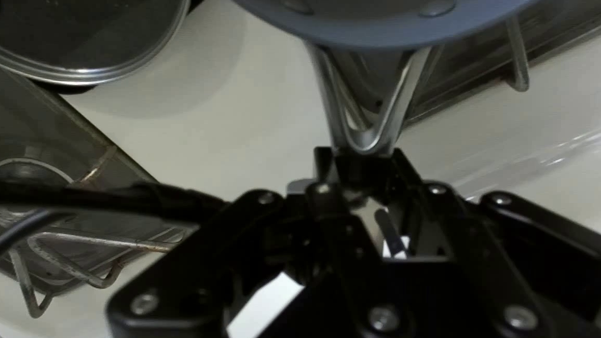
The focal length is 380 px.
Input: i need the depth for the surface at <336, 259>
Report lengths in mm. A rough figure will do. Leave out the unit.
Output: 91
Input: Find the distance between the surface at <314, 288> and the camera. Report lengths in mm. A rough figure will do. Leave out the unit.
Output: 88
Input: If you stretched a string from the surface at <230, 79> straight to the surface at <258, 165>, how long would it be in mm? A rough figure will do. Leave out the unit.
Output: 76
